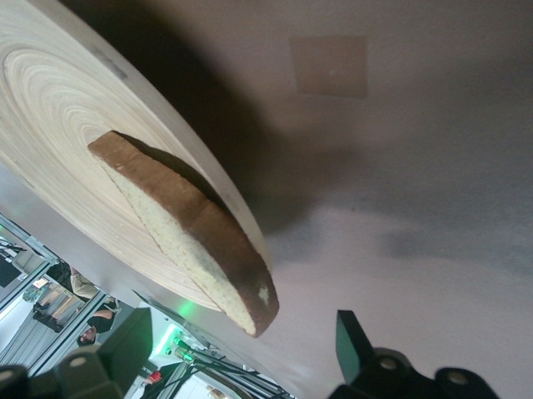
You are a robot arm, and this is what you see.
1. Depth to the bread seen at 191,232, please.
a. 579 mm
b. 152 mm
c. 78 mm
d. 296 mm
b. 152 mm
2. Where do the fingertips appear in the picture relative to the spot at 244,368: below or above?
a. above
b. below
a. above
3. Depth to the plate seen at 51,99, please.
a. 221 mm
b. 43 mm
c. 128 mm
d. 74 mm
a. 221 mm
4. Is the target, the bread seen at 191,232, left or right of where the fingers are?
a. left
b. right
a. left
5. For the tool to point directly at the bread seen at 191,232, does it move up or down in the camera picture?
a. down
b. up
b. up
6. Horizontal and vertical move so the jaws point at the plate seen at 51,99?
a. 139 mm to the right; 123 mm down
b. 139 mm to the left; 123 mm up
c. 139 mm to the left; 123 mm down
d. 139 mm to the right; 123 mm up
b. 139 mm to the left; 123 mm up
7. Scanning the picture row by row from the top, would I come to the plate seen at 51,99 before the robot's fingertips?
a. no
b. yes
b. yes
